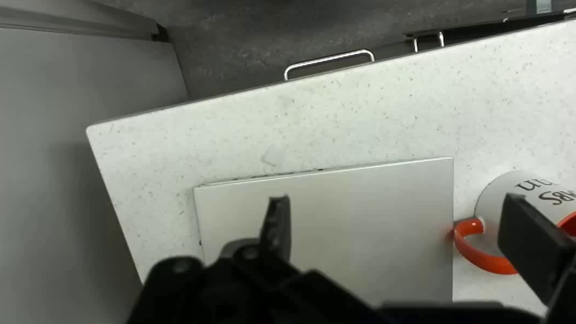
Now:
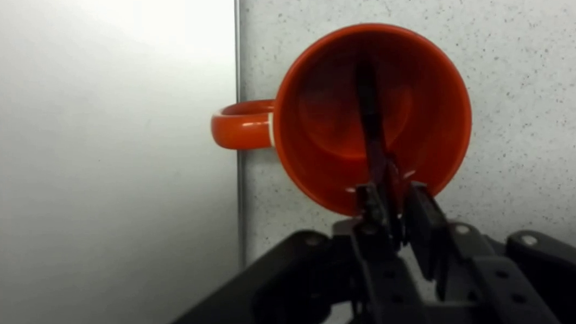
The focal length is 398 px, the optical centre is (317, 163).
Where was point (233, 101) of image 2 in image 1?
[450, 226]
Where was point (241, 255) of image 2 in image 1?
hidden
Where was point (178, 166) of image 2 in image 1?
[415, 272]
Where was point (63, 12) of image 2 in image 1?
[347, 191]
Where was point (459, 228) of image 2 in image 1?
on the gripper
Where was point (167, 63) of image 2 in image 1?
[411, 211]
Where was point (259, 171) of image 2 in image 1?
[454, 261]
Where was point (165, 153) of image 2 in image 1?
[407, 265]
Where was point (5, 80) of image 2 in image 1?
[306, 238]
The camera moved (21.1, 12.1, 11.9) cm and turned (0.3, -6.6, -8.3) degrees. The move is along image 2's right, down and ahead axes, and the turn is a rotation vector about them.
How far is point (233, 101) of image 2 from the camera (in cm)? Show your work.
Match in image 1: (450, 226)
Lens distortion: small
With the camera's turn undone = (450, 226) rotated by (-0.3, 6.6, 8.3) degrees = (492, 254)
Shift in x = 492 − 233 = 259 px
Pixels from centre = 492 − 317 = 175 px
Depth = (focal length × move right − pixels from centre × move ahead) ÷ shift = (398 × 21.1 − 175 × 11.9) ÷ 259 = (8397.8 − 2082.5) ÷ 259 = 6315.3 ÷ 259 = 24.4 cm
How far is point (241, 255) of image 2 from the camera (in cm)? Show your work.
Match in image 1: hidden, so can't triangulate
Depth by eye ≈ 27.5 cm
